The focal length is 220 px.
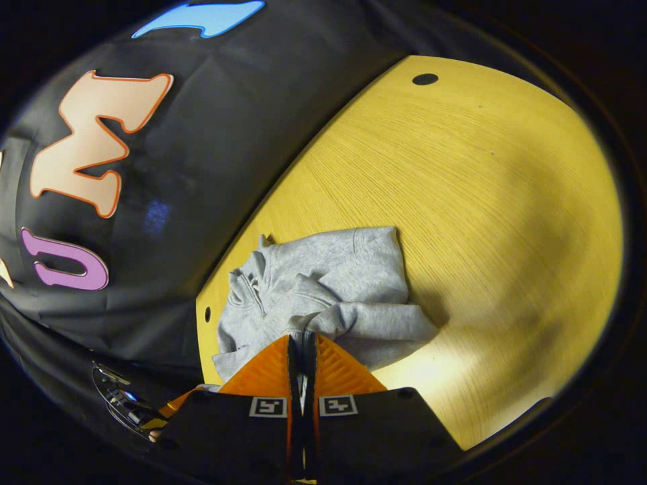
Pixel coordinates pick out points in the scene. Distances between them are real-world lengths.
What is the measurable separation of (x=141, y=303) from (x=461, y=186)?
87.0 cm

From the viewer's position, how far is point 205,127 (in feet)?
0.989

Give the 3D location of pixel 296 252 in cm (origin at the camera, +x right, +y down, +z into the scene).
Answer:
(-3.7, 1.6, 30.4)

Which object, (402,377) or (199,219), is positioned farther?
(199,219)

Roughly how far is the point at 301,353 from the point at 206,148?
413 millimetres

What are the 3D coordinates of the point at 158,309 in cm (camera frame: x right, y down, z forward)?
(-57.6, 26.8, 56.1)

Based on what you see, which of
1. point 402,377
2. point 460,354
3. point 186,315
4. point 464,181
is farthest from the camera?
point 186,315

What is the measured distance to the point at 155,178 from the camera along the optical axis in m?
0.321

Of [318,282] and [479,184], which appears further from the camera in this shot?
[318,282]

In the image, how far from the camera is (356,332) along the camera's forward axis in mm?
150

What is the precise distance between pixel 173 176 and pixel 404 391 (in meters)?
0.488

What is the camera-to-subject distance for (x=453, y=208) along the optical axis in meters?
0.193

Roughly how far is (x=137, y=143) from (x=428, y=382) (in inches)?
23.30

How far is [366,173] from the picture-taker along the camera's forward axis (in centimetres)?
29.6

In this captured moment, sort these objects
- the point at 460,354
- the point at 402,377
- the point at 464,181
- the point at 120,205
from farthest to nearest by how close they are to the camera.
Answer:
the point at 120,205 > the point at 464,181 > the point at 402,377 > the point at 460,354

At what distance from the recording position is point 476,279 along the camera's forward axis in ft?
0.515

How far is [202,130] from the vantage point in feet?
0.992

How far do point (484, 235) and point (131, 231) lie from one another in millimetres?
636

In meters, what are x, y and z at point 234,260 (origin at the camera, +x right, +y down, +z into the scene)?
(-0.224, 0.051, 0.514)

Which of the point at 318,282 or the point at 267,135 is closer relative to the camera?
the point at 318,282

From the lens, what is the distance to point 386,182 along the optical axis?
266mm

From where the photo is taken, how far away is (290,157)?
0.435 meters

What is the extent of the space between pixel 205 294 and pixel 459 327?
2.234ft
